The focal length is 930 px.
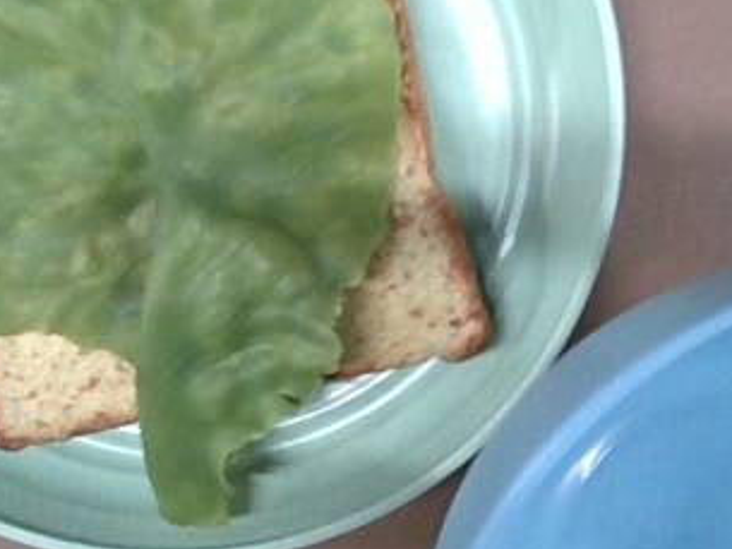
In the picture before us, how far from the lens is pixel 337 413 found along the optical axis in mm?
231

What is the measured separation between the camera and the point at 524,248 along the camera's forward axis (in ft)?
0.710

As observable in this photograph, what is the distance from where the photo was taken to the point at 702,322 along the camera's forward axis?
11.8 cm

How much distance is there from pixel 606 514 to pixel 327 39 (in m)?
0.109

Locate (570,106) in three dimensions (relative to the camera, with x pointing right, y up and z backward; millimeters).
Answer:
(46, 38, -207)

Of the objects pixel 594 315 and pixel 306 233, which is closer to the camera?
pixel 306 233

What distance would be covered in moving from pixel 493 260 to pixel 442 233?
1.9 cm

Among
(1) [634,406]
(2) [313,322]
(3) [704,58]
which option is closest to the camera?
(1) [634,406]

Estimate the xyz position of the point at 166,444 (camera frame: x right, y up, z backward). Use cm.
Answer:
(-4.3, -3.7, -21.0)

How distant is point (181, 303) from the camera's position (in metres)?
0.194

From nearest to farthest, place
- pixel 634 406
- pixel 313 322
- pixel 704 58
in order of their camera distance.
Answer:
1. pixel 634 406
2. pixel 313 322
3. pixel 704 58

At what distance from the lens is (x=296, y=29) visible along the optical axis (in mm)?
192

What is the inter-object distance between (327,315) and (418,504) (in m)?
0.073

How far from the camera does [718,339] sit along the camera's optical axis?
0.515ft

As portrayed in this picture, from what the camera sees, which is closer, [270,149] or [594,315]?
[270,149]

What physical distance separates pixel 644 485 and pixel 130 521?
0.123 metres

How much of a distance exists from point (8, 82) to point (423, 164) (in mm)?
86

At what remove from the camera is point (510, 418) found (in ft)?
0.463

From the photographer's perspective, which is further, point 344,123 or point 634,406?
point 344,123

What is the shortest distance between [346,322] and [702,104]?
0.102 m

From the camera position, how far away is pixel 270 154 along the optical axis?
19.7cm

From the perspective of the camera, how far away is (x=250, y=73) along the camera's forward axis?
7.67 inches

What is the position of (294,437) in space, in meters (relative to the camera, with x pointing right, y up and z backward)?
(-0.017, -0.040, -0.233)
